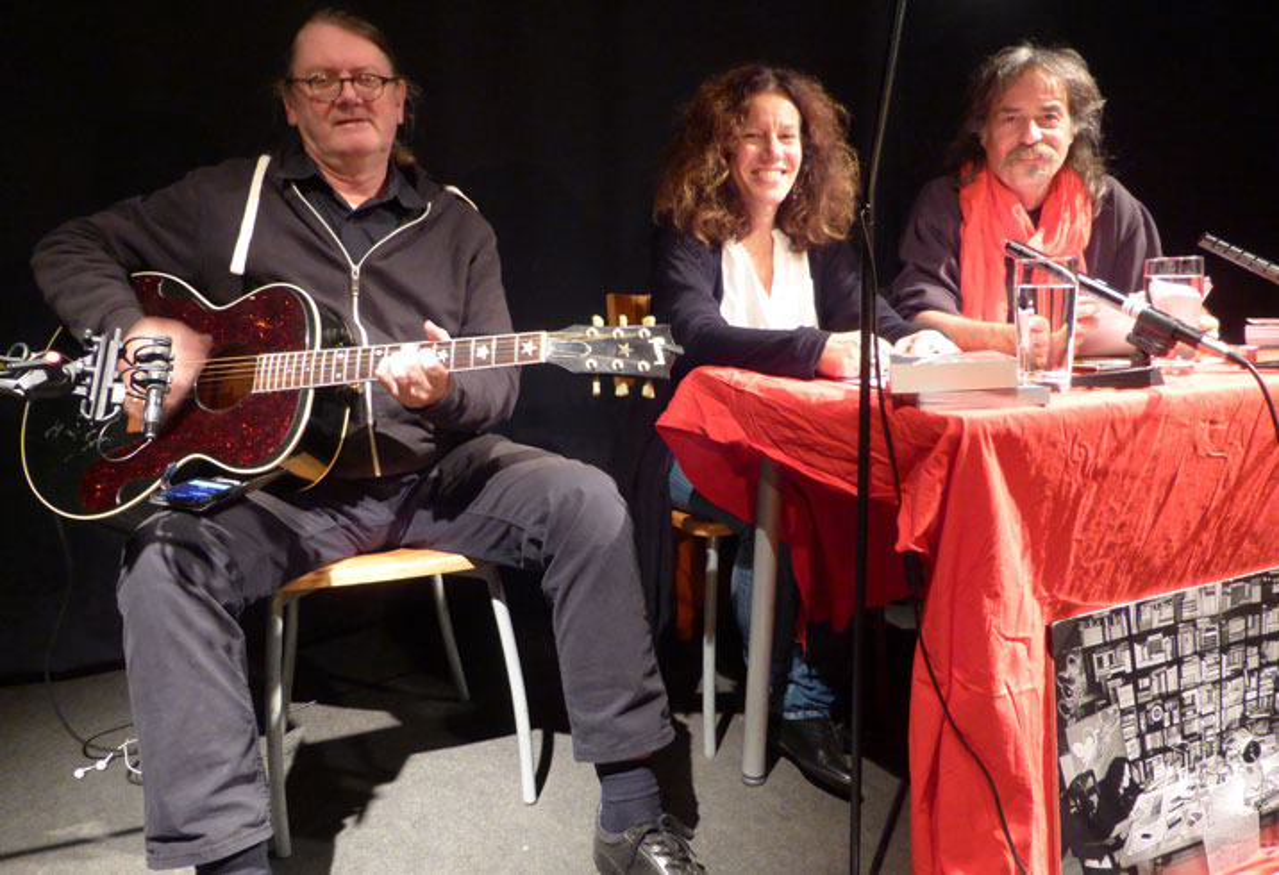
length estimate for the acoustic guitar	105 cm
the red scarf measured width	33 cm
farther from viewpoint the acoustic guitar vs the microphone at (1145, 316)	the acoustic guitar
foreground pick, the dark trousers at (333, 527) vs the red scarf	the dark trousers
